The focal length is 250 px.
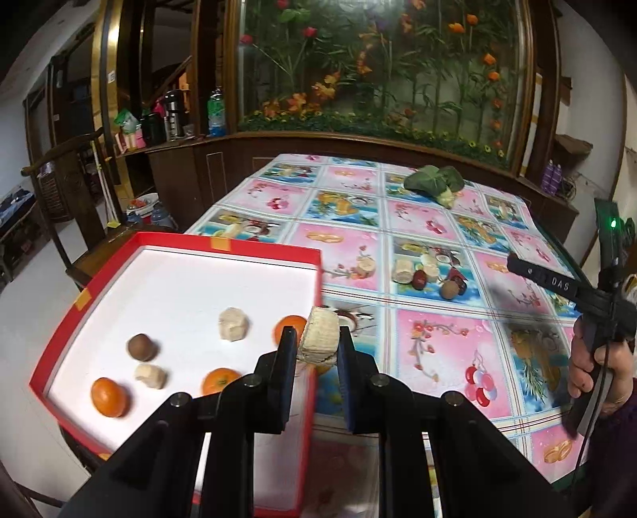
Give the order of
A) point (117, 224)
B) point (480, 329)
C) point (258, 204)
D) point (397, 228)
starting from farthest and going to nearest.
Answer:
point (117, 224) > point (258, 204) > point (397, 228) > point (480, 329)

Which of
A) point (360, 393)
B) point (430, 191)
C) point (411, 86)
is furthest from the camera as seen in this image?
point (411, 86)

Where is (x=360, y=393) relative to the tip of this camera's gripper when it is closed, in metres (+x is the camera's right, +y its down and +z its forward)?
(0.015, 0.006, -0.058)

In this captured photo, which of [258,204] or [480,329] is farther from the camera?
[258,204]

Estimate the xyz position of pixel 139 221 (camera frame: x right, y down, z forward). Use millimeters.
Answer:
(-1175, -318, 1310)

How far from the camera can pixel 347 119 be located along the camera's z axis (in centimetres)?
119.6

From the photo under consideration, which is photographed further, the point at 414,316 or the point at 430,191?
the point at 430,191

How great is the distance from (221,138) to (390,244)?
1321mm

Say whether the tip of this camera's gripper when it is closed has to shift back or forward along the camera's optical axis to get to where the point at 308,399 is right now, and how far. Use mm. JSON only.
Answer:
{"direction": "forward", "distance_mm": 19}

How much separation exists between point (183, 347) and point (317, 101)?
1373mm

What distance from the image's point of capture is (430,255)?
0.33 m

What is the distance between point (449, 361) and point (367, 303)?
10.6cm

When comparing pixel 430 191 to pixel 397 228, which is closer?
pixel 397 228

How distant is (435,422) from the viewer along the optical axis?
2.40 inches

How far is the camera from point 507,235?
40.6cm

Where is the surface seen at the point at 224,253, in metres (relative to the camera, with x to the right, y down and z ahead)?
(-0.112, -0.020, 0.286)

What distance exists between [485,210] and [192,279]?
2.066ft

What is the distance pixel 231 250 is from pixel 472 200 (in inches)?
22.53

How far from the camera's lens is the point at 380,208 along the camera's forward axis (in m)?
0.44

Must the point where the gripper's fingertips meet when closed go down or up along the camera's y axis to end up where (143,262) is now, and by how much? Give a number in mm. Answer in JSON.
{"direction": "up", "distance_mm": 44}

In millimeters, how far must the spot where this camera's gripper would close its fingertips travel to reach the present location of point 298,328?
58

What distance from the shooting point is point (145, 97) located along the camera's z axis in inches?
49.61

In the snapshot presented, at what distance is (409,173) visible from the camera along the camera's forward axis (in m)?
0.58

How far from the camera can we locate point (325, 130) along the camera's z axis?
1.22 m

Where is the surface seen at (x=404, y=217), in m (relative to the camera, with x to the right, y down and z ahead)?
(0.159, -0.093, 0.417)

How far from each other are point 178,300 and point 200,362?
81 mm

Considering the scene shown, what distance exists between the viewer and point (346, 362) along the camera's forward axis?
87mm
